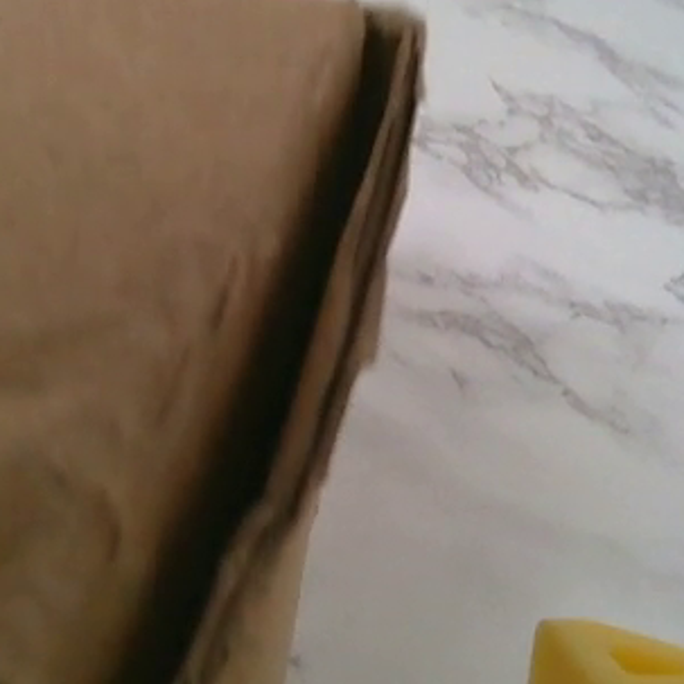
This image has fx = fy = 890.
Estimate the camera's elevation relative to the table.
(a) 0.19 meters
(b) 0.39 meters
(a)
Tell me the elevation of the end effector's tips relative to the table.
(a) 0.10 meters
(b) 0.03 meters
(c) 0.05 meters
(a)
